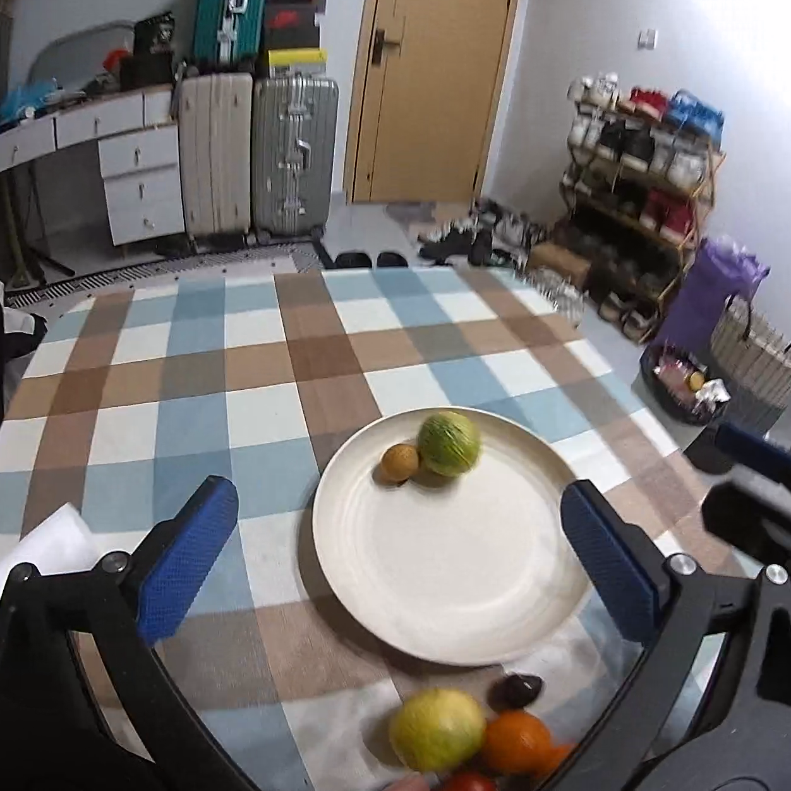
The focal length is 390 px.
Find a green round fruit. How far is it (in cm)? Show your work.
Pixel: (449, 443)
Endpoints: (435, 476), (462, 413)
Size in pixels = sqrt((462 - 435)^2 + (476 - 413)^2) = 69 px
Physical size ≈ 4.9 cm
Depth = focal length * physical size / size in pixels = 390 * 4.9 / 69 = 27.7 cm
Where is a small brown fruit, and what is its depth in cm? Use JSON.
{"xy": [398, 464], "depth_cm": 26.5}
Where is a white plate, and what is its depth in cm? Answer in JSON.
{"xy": [453, 601], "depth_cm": 21.2}
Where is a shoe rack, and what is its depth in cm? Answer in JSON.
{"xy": [642, 184], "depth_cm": 125.8}
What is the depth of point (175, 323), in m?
0.39
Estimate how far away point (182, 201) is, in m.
1.34
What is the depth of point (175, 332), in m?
0.38
